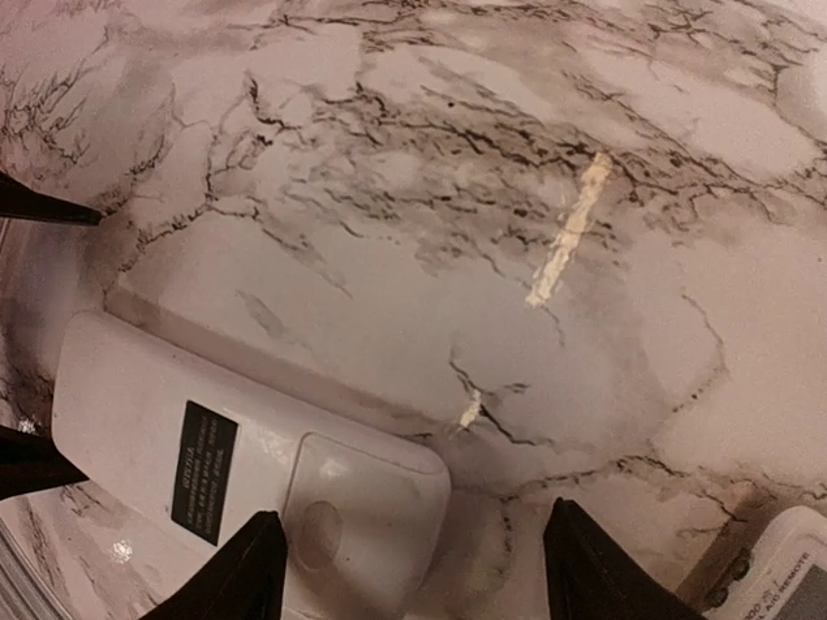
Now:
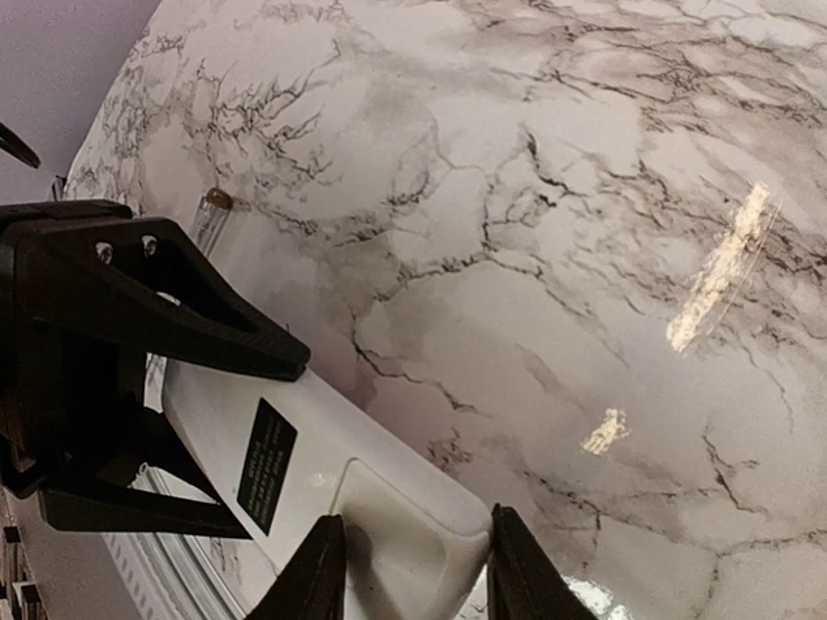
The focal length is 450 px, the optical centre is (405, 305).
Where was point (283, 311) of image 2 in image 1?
[53, 300]
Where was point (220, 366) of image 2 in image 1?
moved
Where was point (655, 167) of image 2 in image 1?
[373, 86]
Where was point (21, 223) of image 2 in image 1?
moved
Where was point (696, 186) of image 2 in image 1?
[416, 97]
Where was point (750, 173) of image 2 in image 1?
[481, 74]
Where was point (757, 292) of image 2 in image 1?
[493, 193]
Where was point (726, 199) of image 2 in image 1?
[450, 104]
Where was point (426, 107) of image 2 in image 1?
[168, 74]
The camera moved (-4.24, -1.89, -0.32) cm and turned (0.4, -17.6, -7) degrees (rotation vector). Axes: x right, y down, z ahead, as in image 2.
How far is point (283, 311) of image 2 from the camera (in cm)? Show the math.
In image 1: (53, 300)
Lens distortion: too large to triangulate
Estimated depth ≈ 19.1 cm
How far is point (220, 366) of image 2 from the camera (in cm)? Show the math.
In image 1: it moved, so can't triangulate
Estimated depth ≈ 10.4 cm
